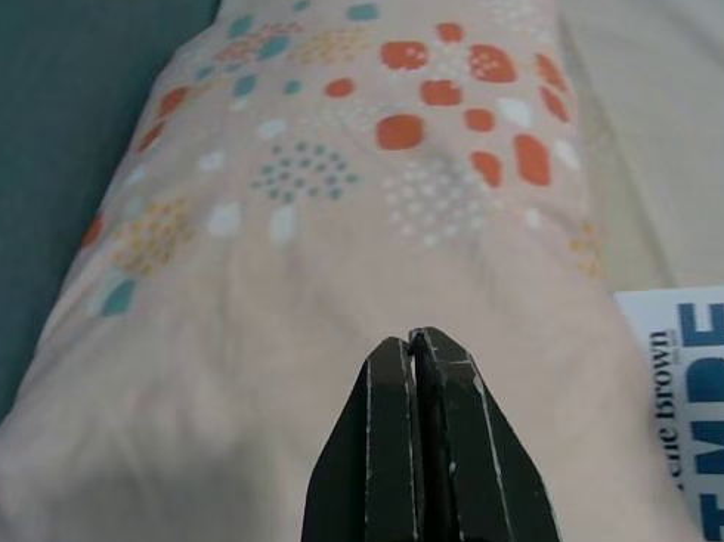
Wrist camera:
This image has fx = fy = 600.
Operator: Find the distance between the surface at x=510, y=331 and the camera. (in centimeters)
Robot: 29.2 centimeters
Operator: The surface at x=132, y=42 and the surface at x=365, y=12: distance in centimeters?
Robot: 20.1 centimeters
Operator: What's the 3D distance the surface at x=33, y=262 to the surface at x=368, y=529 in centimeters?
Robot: 36.1 centimeters
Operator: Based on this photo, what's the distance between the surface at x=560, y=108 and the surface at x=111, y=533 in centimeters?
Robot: 37.1 centimeters
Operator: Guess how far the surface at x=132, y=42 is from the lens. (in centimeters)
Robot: 50.8 centimeters
